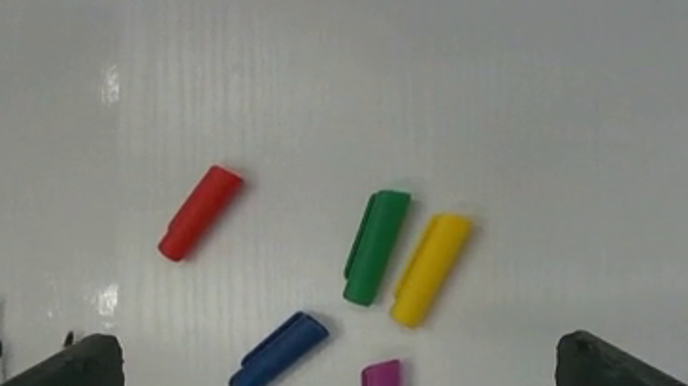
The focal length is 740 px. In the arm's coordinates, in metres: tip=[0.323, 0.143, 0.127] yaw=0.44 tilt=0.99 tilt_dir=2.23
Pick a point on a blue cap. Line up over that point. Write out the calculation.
Blue cap: pixel (302, 332)
Spot straight below the gripper: (446, 335)
Gap right in the image: about -0.050 m
Gap up in the image: about 0.001 m
Image right, in the arm's axes = (cos(yaw), sin(yaw)) = (cos(0.44), sin(0.44)) = (0.905, 0.426)
Image up, in the arm's axes = (-sin(yaw), cos(yaw)) = (-0.426, 0.905)
Move = gap right * image right + gap up * image up = -0.050 * (0.905, 0.426) + 0.001 * (-0.426, 0.905) = (-0.046, -0.020) m
Goal = tip + move = (0.323, 0.143) + (-0.046, -0.020) = (0.277, 0.123) m
Length of the move = sqrt((-0.046)^2 + (-0.020)^2) = 0.050 m
Lined up already (within 0.02 m)? 0.050 >= 0.02, so no
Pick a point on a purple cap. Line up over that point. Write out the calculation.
Purple cap: pixel (381, 379)
Spot straight below the gripper: (446, 335)
Gap right in the image: about -0.022 m
Gap up in the image: about -0.015 m
Image right, in the arm's axes = (cos(yaw), sin(yaw)) = (cos(0.44), sin(0.44)) = (0.905, 0.426)
Image up, in the arm's axes = (-sin(yaw), cos(yaw)) = (-0.426, 0.905)
Move = gap right * image right + gap up * image up = -0.022 * (0.905, 0.426) + (-0.015) * (-0.426, 0.905) = (-0.014, -0.023) m
Goal = tip + move = (0.323, 0.143) + (-0.014, -0.023) = (0.309, 0.120) m
Length of the move = sqrt((-0.014)^2 + (-0.023)^2) = 0.027 m
Lined up already (within 0.02 m)? 0.027 >= 0.02, so no
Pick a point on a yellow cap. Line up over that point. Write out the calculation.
Yellow cap: pixel (440, 243)
Spot straight below the gripper: (446, 335)
Gap right in the image: about 0.000 m
Gap up in the image: about 0.031 m
Image right, in the arm's axes = (cos(yaw), sin(yaw)) = (cos(0.44), sin(0.44)) = (0.905, 0.426)
Image up, in the arm's axes = (-sin(yaw), cos(yaw)) = (-0.426, 0.905)
Move = gap right * image right + gap up * image up = 0.000 * (0.905, 0.426) + 0.031 * (-0.426, 0.905) = (-0.013, 0.028) m
Goal = tip + move = (0.323, 0.143) + (-0.013, 0.028) = (0.310, 0.171) m
Length of the move = sqrt((-0.013)^2 + 0.028^2) = 0.031 m
Lined up already (within 0.02 m)? 0.031 >= 0.02, so no
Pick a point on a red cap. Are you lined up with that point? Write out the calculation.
Red cap: pixel (219, 185)
Spot straight below the gripper: (446, 335)
Gap right in the image: about -0.081 m
Gap up in the image: about 0.055 m
Image right, in the arm's axes = (cos(yaw), sin(yaw)) = (cos(0.44), sin(0.44)) = (0.905, 0.426)
Image up, in the arm's axes = (-sin(yaw), cos(yaw)) = (-0.426, 0.905)
Move = gap right * image right + gap up * image up = -0.081 * (0.905, 0.426) + 0.055 * (-0.426, 0.905) = (-0.097, 0.015) m
Goal = tip + move = (0.323, 0.143) + (-0.097, 0.015) = (0.226, 0.158) m
Length of the move = sqrt((-0.097)^2 + 0.015^2) = 0.098 m
Lined up (within 0.02 m)? 0.098 >= 0.02, so no
